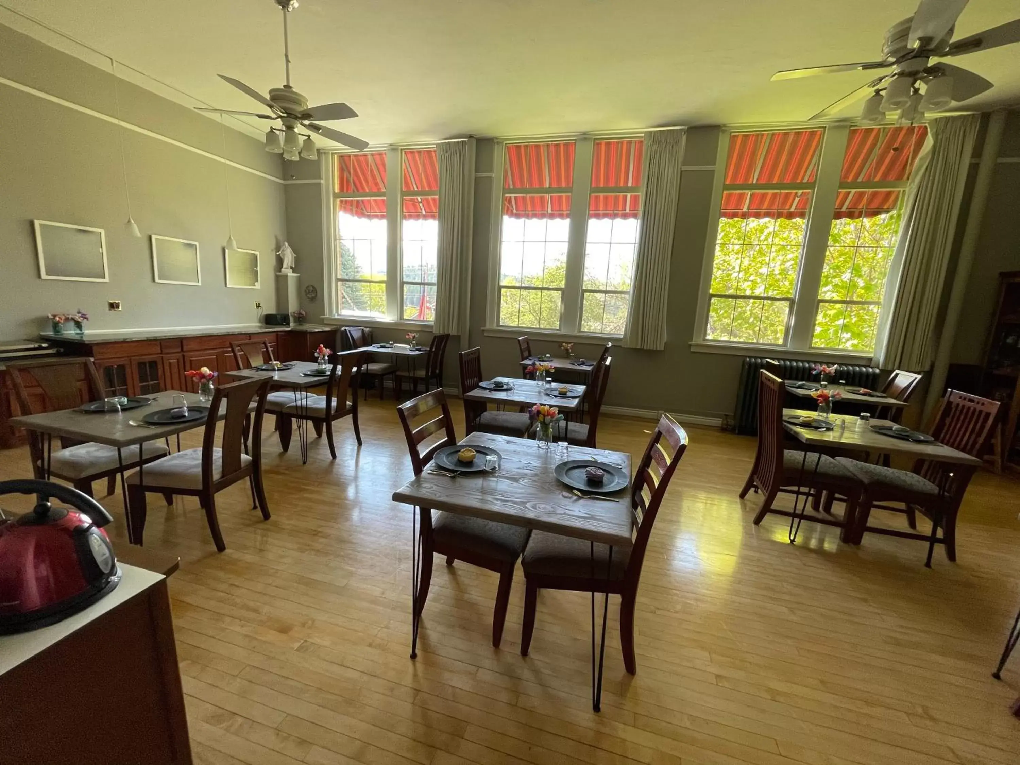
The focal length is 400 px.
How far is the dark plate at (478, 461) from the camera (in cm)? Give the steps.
Endpoints: (433, 459), (501, 459)
True size ≈ 29.2 cm
Apparent size = 501 - 433 = 68 px
Depth = focal length * true size / apparent size = 400 * 29.2 / 68 = 171.8 cm
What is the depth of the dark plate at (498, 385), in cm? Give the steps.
Endpoints: (479, 385), (513, 385)
True size ≈ 29.0 cm
Apparent size = 513 - 479 = 34 px
Depth = focal length * true size / apparent size = 400 * 29.0 / 34 = 341.2 cm
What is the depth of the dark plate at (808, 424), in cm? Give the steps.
Endpoints: (782, 417), (834, 427)
True size ≈ 35.2 cm
Apparent size = sqrt((834 - 782)^2 + (427 - 417)^2) = 53 px
Depth = focal length * true size / apparent size = 400 * 35.2 / 53 = 265.7 cm
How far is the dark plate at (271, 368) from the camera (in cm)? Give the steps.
Endpoints: (250, 369), (292, 367)
True size ≈ 39.5 cm
Apparent size = sqrt((292 - 250)^2 + (369 - 367)^2) = 42 px
Depth = focal length * true size / apparent size = 400 * 39.5 / 42 = 376.2 cm
